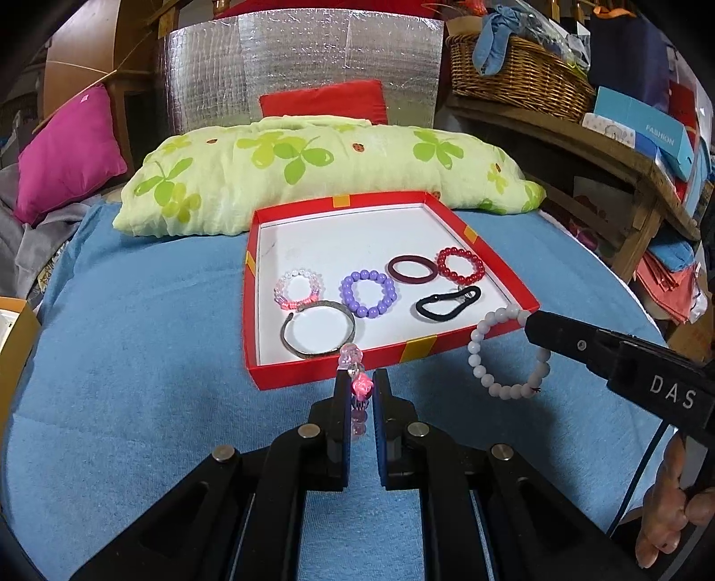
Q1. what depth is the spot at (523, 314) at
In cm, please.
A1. The spot at (523, 314) sits about 14.4 cm away.

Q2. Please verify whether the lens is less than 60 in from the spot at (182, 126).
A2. Yes.

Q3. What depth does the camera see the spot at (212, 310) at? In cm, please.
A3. Roughly 25.5 cm from the viewpoint.

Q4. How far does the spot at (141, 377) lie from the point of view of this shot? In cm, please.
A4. 18.8 cm.

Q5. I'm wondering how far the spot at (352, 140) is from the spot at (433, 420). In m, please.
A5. Best guess: 0.399 m.

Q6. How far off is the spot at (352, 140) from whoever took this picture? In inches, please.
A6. Somewhere near 14.7 in.

